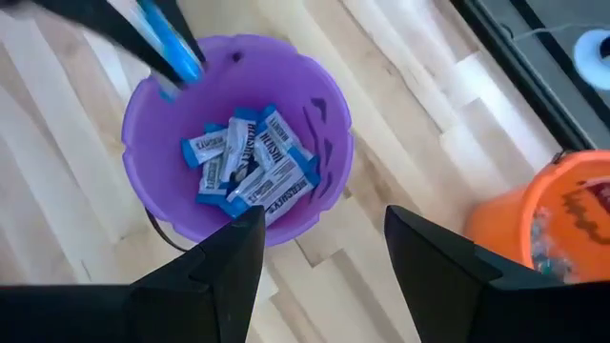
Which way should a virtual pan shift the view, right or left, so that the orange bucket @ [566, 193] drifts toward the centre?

Right

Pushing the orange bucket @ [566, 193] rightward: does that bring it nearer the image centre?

No

